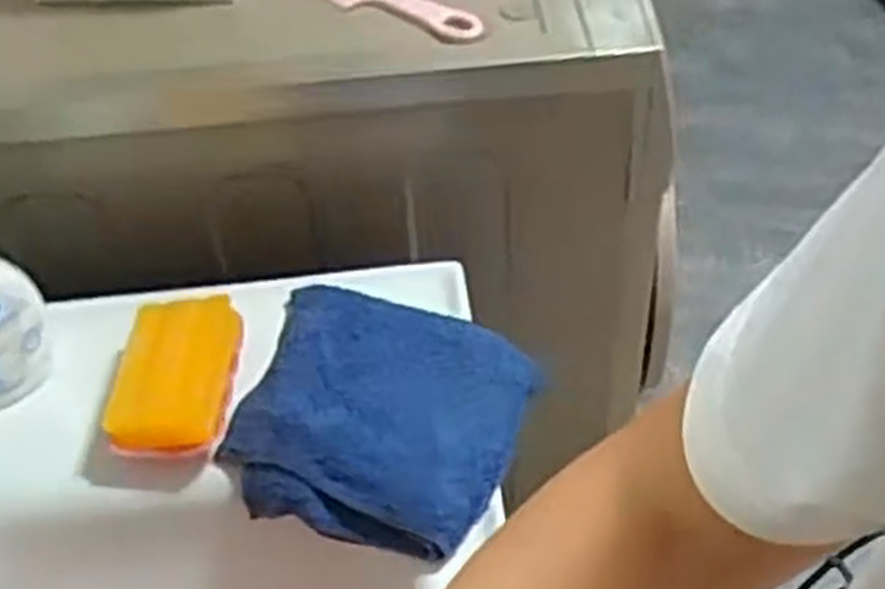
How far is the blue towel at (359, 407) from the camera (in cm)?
74.7
